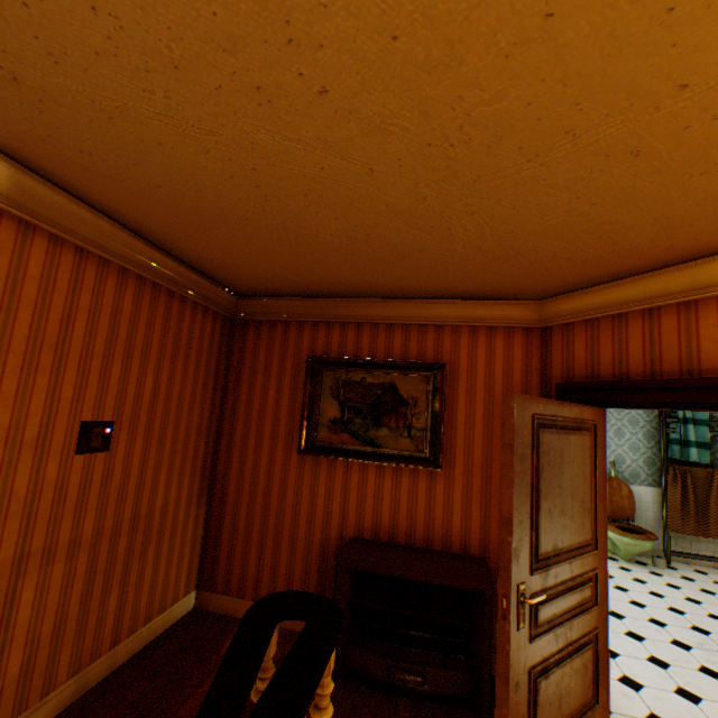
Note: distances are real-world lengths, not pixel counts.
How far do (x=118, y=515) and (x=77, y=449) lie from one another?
67cm

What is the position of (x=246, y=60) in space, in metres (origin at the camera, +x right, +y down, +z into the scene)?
(-0.38, -1.00, 1.20)

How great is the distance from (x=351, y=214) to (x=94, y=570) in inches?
117

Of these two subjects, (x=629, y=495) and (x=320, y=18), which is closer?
(x=320, y=18)

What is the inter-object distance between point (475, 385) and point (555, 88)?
8.19ft

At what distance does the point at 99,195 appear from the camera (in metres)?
2.12

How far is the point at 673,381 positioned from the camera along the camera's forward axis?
7.41 ft

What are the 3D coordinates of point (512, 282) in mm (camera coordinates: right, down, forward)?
(1242, -623, 2912)

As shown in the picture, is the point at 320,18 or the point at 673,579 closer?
the point at 320,18

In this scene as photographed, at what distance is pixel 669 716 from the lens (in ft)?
8.84

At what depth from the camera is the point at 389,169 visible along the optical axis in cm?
168

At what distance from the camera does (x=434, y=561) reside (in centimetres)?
295

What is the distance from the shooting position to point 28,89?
139cm

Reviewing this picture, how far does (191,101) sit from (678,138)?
6.15 ft

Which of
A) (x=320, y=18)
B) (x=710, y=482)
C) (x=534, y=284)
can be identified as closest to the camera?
(x=320, y=18)

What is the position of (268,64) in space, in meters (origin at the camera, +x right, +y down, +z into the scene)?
(-0.30, -0.99, 1.21)

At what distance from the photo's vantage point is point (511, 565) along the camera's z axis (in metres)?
1.99

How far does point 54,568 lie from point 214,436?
168 centimetres

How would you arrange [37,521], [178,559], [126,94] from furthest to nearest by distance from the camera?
1. [178,559]
2. [37,521]
3. [126,94]

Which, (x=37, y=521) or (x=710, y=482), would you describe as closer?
(x=37, y=521)

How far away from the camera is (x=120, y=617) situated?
2.75 metres

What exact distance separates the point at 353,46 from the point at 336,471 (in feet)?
10.4

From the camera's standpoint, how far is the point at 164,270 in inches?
115
